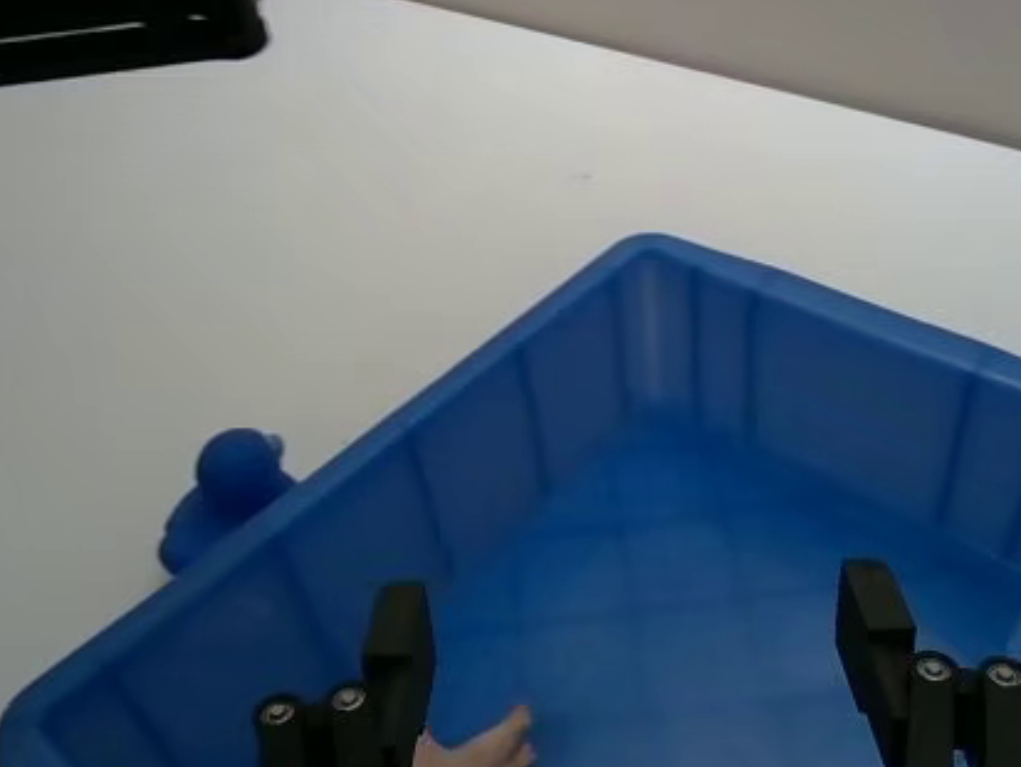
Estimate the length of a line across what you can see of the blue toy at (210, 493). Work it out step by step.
Real span ≈ 5.0 cm
Endpoints: (163, 530), (281, 440)
Span in the image = sqrt((281 - 163)^2 + (530 - 440)^2) = 148 px
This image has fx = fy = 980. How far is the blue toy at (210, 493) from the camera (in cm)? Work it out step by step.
Depth = focal length * real span / span in the image = 980 * 5.0 / 148 = 33.1 cm
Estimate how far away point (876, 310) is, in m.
0.299
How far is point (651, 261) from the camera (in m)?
0.335
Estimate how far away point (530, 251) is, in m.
0.471
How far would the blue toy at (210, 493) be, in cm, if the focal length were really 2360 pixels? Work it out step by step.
Depth = focal length * real span / span in the image = 2360 * 5.0 / 148 = 79.7 cm
